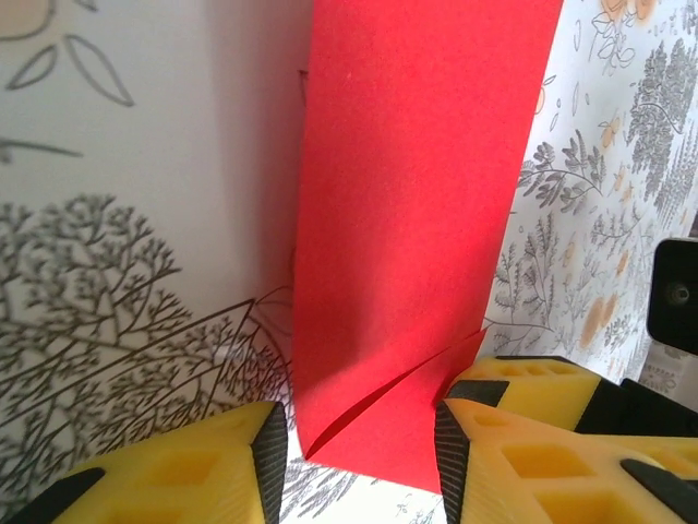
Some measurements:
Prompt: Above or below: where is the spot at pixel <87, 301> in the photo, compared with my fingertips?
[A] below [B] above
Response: [B] above

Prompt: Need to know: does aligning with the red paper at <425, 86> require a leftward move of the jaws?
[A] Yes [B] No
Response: [B] No

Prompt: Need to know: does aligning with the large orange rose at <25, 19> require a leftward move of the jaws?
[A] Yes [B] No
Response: [A] Yes

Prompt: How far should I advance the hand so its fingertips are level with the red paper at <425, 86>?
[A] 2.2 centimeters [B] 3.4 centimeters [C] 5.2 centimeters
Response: [B] 3.4 centimeters

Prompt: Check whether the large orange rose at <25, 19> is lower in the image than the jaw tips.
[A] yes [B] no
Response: [B] no

